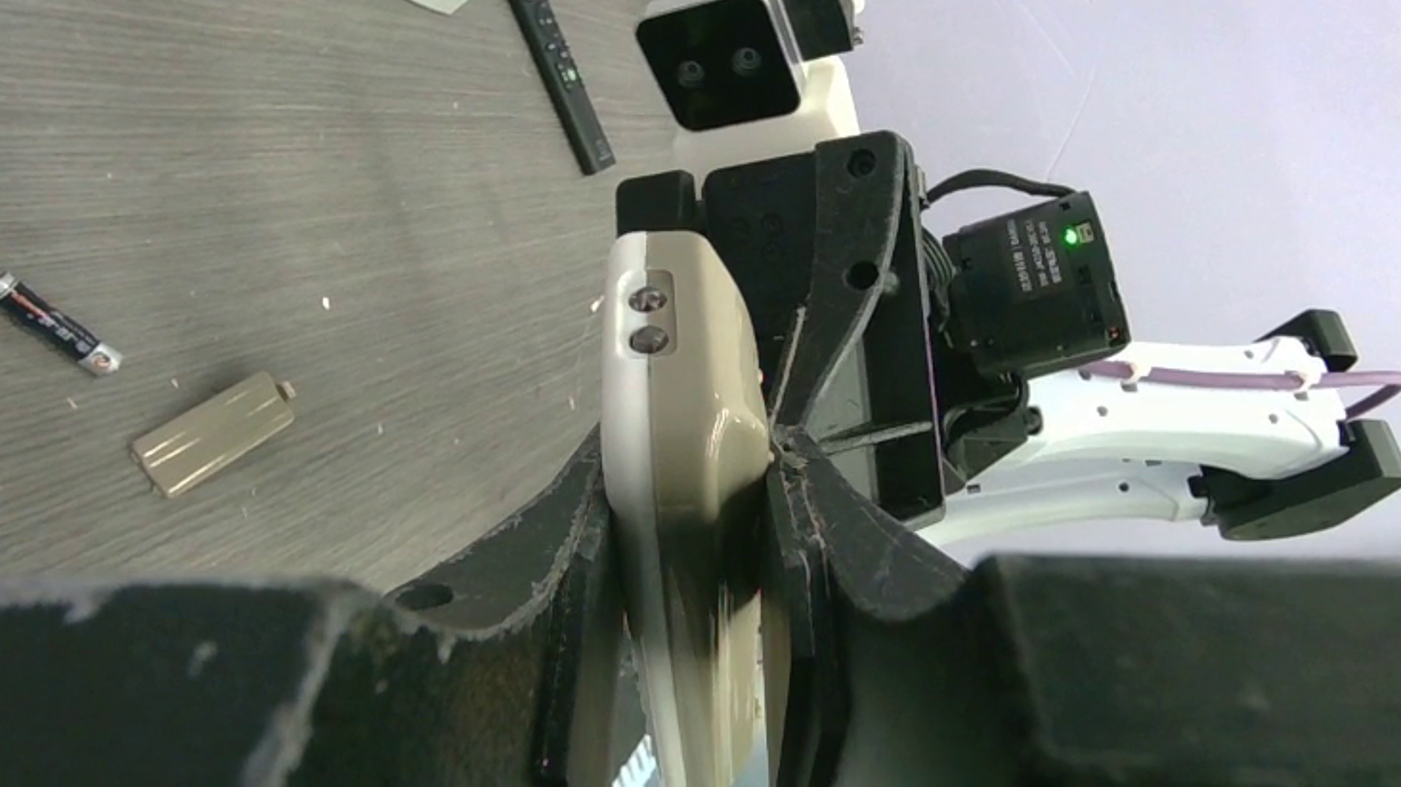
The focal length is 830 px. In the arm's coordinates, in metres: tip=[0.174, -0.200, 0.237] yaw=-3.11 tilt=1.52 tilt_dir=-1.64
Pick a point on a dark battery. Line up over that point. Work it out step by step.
Dark battery: pixel (8, 291)
Spot straight below the gripper: (1, 598)
Error right in the picture ~ -0.039 m
Error up in the picture ~ 0.082 m
Picture right, in the arm's axes = (cos(yaw), sin(yaw)) = (cos(-3.11), sin(-3.11)) = (-1.000, -0.032)
Picture up, in the arm's axes = (-sin(yaw), cos(yaw)) = (0.032, -1.000)
Move = error right * picture right + error up * picture up = -0.039 * (-1.000, -0.032) + 0.082 * (0.032, -1.000) = (0.042, -0.081) m
New position = tip + move = (0.174, -0.200) + (0.042, -0.081) = (0.216, -0.281) m
Distance to move = sqrt(0.042**2 + (-0.081)**2) = 0.091 m
Lined up already (within 0.02 m)? 0.091 >= 0.02, so no
